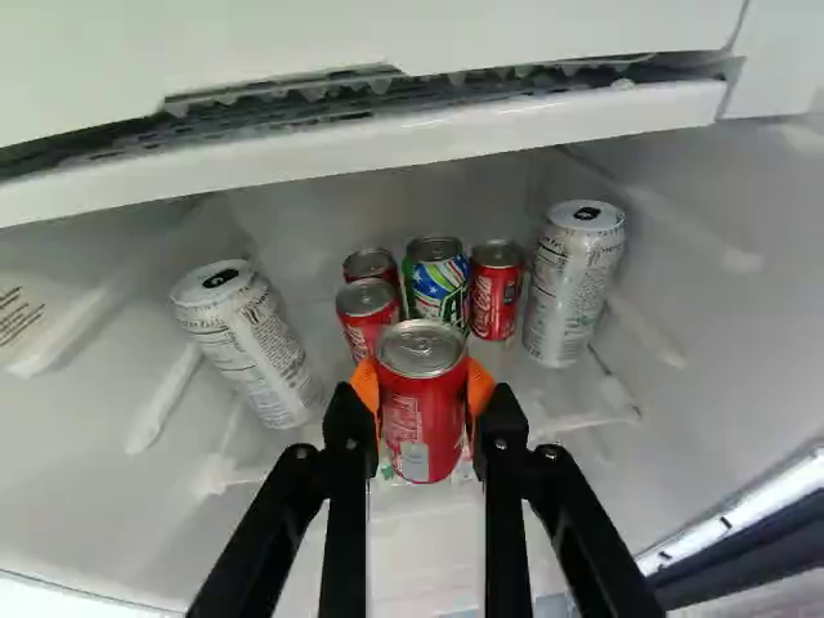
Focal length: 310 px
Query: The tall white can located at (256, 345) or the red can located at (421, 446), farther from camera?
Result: The farther one is the tall white can.
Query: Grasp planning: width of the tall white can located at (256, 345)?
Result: I'd put it at 0.061 m.
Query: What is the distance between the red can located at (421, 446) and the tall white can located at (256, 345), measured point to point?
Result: The distance is about 0.144 m.
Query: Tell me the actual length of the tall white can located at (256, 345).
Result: That's around 0.155 m.
